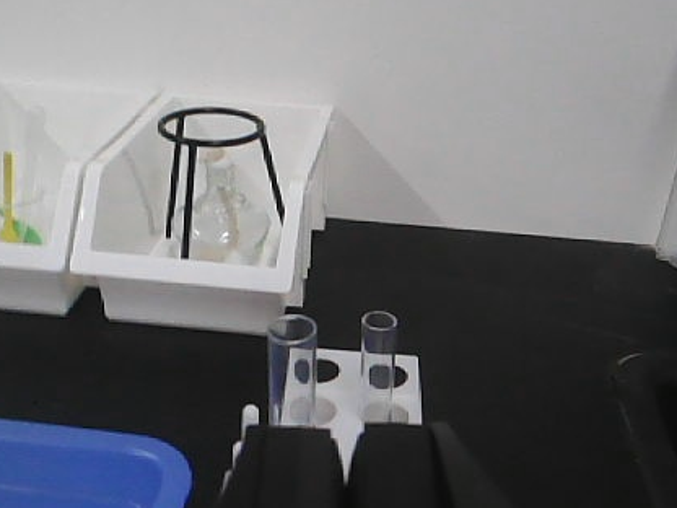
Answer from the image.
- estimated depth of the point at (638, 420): 521 mm
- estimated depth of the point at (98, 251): 555 mm
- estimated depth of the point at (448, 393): 539 mm
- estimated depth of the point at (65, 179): 562 mm
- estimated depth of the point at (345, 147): 735 mm
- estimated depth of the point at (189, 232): 599 mm
